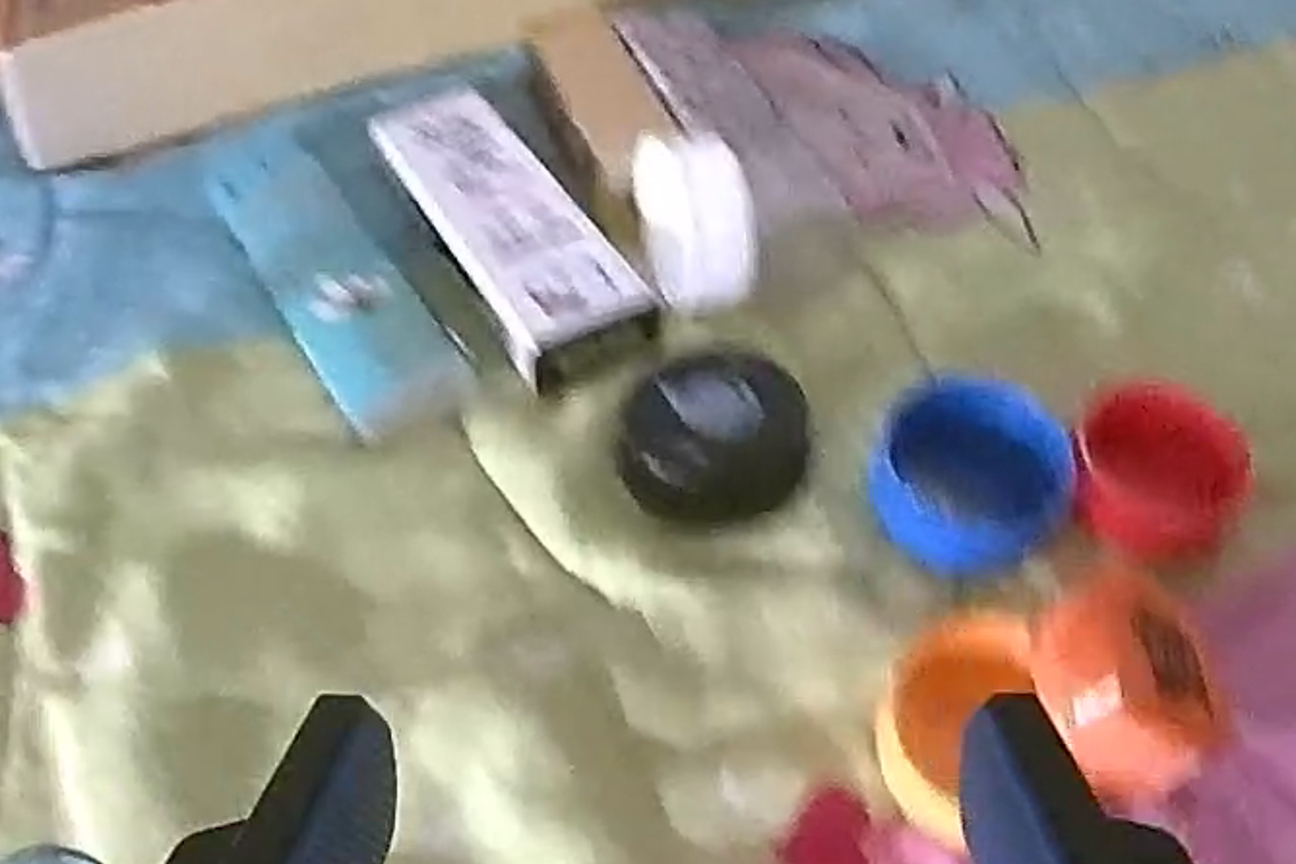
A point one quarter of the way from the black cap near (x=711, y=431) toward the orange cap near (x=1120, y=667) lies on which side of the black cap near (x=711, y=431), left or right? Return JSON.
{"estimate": "right"}
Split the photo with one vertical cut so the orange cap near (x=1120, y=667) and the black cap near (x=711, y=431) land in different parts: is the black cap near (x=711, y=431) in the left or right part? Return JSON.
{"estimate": "left"}
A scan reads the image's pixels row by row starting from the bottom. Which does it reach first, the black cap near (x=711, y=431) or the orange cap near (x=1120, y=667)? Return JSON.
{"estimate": "the orange cap"}
